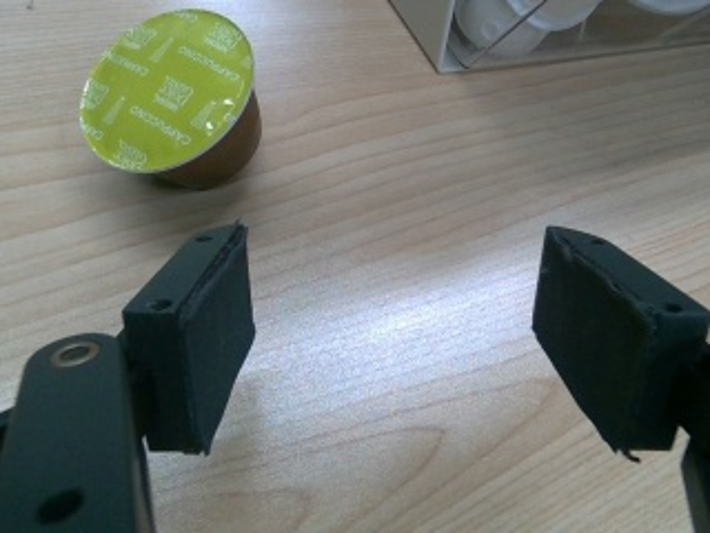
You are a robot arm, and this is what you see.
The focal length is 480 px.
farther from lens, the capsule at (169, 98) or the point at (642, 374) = the capsule at (169, 98)
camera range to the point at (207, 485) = 12 centimeters
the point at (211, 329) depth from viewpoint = 8 centimeters
